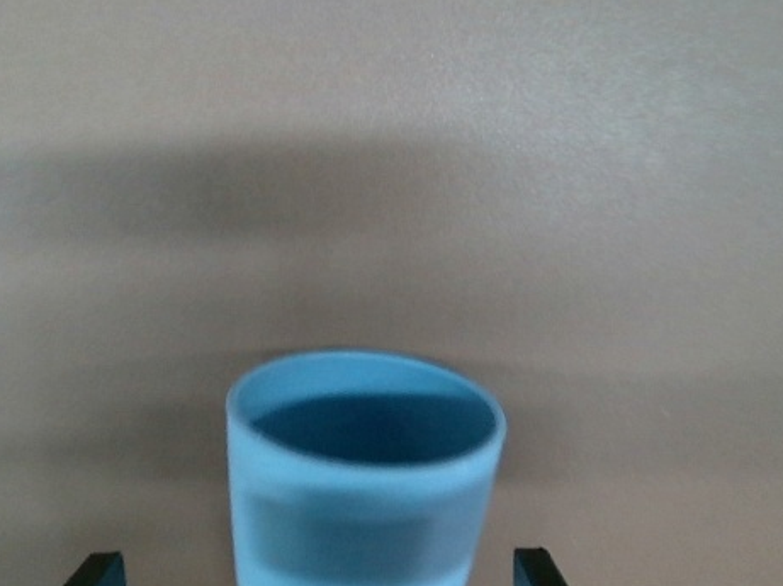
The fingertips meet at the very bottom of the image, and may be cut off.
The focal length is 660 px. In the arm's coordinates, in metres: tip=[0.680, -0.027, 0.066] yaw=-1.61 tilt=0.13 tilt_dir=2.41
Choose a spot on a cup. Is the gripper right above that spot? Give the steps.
Cup: at (366, 450)
Going straight down, the gripper lands at: (321, 561)
Error right in the picture ≈ 0.007 m
Error up in the picture ≈ 0.005 m
Picture right, in the arm's axes = (cos(yaw), sin(yaw)) = (cos(-1.61), sin(-1.61)) = (-0.039, -0.999)
Picture up, in the arm's axes = (-sin(yaw), cos(yaw)) = (0.999, -0.039)
Move = error right × picture right + error up × picture up = 0.007 × (-0.039, -0.999) + 0.005 × (0.999, -0.039) = (0.005, -0.007) m
Target = tip + move = (0.680, -0.027) + (0.005, -0.007) = (0.685, -0.034) m
Distance to move = √(0.005² + (-0.007)²) = 0.009 m
Lined up (within 0.02 m)? 0.009 < 0.02, so yes
